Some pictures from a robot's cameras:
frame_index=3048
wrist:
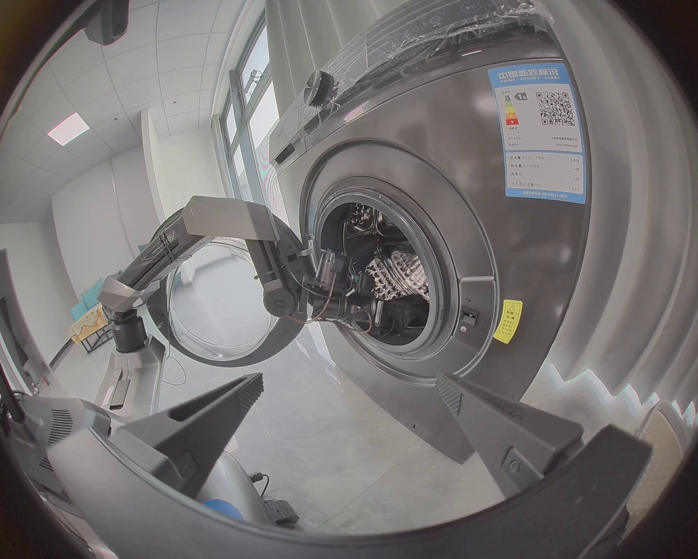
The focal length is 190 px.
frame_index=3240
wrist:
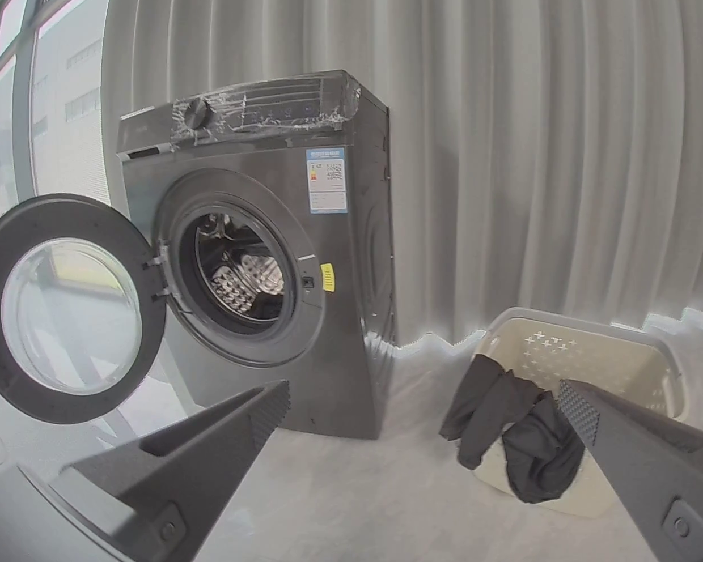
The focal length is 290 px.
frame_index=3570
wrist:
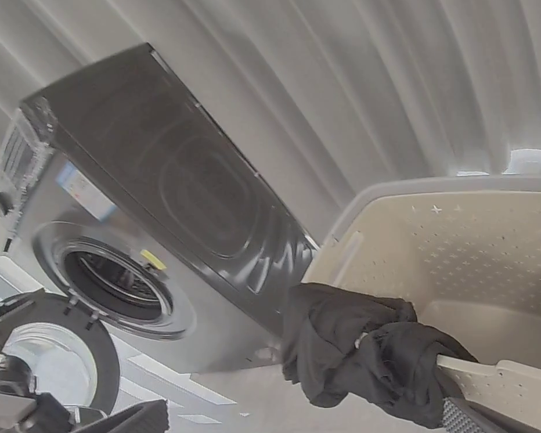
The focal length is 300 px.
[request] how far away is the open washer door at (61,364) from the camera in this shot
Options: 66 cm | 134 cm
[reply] 66 cm
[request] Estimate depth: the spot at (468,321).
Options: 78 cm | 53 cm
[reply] 53 cm
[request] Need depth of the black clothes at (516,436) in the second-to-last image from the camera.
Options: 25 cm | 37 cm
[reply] 37 cm
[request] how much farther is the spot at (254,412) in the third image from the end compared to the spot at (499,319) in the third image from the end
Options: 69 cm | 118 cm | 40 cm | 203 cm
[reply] 40 cm
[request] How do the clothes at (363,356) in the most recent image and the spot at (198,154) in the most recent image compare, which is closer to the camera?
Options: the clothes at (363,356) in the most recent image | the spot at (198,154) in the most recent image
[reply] the clothes at (363,356) in the most recent image
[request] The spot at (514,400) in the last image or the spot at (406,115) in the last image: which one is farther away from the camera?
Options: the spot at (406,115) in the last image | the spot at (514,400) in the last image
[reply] the spot at (406,115) in the last image
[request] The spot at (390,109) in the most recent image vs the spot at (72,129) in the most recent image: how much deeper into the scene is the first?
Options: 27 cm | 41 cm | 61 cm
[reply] 27 cm
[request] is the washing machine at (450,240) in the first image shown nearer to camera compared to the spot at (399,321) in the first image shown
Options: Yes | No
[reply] Yes
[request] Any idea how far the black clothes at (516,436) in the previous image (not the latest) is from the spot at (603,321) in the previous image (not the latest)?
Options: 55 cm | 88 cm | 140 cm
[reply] 88 cm
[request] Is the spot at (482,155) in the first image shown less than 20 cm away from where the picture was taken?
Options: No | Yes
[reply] Yes
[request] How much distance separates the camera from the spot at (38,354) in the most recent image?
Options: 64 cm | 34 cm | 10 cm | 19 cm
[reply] 64 cm
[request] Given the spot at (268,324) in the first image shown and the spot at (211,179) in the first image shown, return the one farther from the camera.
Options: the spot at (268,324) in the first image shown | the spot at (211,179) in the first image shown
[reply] the spot at (211,179) in the first image shown
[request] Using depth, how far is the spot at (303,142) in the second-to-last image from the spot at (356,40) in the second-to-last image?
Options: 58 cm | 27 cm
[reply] 58 cm
